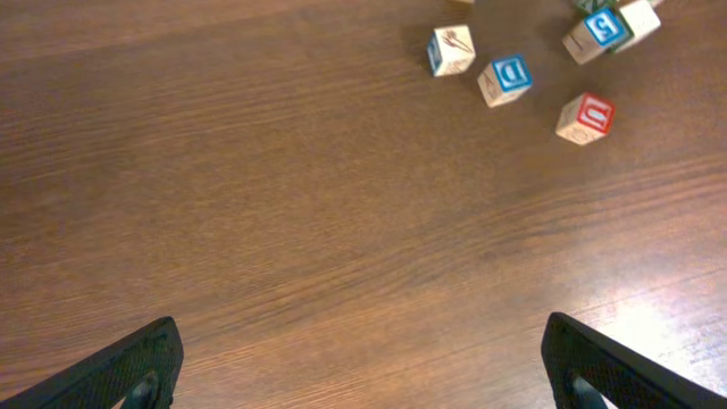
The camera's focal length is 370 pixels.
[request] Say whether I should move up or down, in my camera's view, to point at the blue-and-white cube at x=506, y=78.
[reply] Needs to go up.
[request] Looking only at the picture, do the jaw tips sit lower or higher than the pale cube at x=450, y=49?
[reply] The jaw tips are lower in the picture.
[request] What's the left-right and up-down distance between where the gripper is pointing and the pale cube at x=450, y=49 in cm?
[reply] 7.4 cm to the right and 5.4 cm up should do it.
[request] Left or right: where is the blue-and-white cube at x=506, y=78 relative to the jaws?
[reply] Right, I think.
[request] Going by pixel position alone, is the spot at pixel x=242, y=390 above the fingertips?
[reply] No.
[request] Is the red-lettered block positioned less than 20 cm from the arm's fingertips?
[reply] no
